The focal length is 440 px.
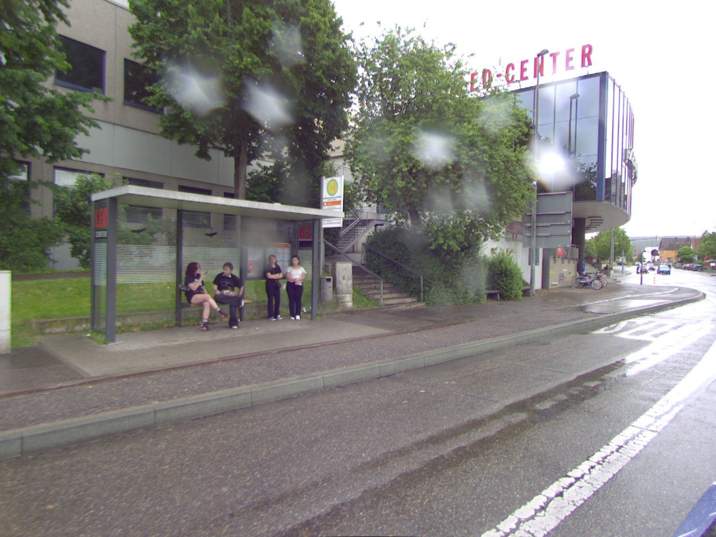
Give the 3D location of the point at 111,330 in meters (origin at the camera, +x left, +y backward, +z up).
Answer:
(4.12, -7.58, -0.99)

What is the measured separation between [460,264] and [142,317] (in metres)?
10.5

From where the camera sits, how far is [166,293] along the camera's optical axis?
35.2 feet

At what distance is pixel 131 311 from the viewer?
9.06 meters

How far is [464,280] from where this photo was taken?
1641 cm

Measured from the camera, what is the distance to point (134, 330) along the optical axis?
869 cm

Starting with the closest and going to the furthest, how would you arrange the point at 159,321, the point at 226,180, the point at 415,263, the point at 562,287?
the point at 159,321, the point at 415,263, the point at 226,180, the point at 562,287

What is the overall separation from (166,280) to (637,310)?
47.5ft

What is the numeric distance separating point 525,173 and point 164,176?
15062 millimetres

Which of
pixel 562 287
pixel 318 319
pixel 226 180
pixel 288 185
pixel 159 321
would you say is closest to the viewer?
pixel 159 321

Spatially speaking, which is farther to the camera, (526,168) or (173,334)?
(526,168)

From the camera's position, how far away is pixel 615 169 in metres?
24.9

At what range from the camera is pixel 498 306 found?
51.2 feet

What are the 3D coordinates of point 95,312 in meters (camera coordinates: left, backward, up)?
(5.07, -8.76, -0.81)

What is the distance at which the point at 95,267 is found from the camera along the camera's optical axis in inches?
319

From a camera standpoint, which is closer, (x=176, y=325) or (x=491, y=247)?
(x=176, y=325)

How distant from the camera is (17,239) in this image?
12.3 meters

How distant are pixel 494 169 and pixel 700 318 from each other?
761cm

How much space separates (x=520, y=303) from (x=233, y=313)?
11.7m

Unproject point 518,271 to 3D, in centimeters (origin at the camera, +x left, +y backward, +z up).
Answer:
(-716, -1959, -14)

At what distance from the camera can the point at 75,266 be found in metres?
13.3

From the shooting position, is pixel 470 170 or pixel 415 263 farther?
pixel 415 263

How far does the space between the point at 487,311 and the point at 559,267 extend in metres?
17.2
